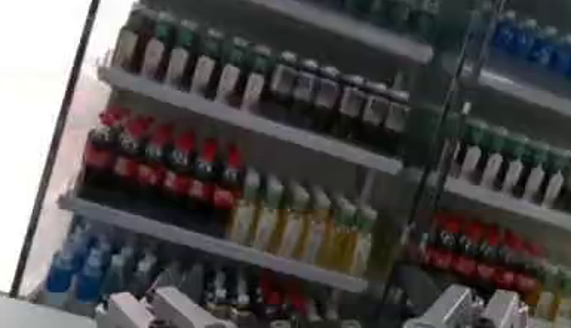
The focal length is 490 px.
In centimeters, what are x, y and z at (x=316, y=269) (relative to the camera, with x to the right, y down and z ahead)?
(8.7, 29.7, 139.0)

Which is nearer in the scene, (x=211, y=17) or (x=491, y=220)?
(x=211, y=17)

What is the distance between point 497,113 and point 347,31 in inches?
24.55

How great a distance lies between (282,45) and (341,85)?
0.310 metres

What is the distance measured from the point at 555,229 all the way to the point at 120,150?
163.1 cm

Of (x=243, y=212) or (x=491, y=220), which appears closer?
(x=243, y=212)

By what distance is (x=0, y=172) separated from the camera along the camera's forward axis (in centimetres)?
185.8

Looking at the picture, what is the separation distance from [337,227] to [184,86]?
23.35 inches

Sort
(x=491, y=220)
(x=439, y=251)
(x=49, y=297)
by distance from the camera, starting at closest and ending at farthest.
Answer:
(x=49, y=297)
(x=439, y=251)
(x=491, y=220)

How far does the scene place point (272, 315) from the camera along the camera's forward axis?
4.521ft

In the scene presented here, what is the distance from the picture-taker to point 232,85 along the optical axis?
1.360 metres

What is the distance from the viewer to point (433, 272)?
58.99 inches

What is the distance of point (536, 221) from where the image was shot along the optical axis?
1.890m

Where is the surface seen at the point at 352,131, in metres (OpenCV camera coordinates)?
(0.198, -0.098, 1.466)

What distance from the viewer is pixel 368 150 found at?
146.6 cm

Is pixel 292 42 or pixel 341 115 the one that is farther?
pixel 292 42

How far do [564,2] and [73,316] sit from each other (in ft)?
5.555

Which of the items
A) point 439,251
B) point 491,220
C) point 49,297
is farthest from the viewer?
point 491,220

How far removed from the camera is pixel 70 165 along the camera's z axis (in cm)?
136.5

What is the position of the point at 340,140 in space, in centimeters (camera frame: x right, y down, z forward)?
(16.2, -7.1, 146.3)

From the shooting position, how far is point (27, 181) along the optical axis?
187.5 cm

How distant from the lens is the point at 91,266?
1.314 m

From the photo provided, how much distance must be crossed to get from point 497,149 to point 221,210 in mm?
859
